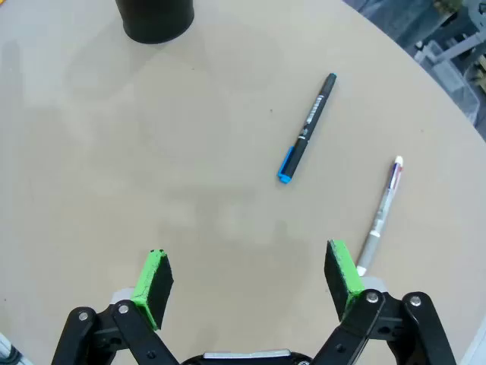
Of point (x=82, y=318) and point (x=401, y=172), point (x=82, y=318) is higher.
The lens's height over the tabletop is 25 cm.
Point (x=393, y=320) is 17 cm above the tabletop.
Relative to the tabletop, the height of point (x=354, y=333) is 17 cm.
